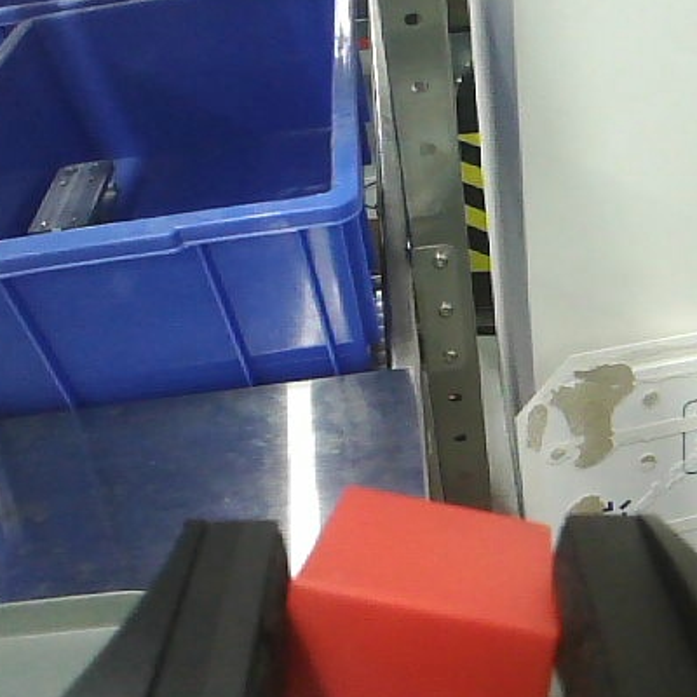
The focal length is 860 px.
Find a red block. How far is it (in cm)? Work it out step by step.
Pixel: (420, 635)
Edges: (292, 636), (555, 652)
Span in pixels = sqrt((555 - 292)**2 + (652 - 636)**2) = 263 px
True span ~ 2.9 cm
Depth = focal length * true span / span in pixels = 860 * 2.9 / 263 = 9.5 cm
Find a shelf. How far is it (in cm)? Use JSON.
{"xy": [417, 215], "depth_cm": 73.9}
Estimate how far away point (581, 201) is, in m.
0.85
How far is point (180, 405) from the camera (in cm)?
63.7
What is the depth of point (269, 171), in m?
0.94
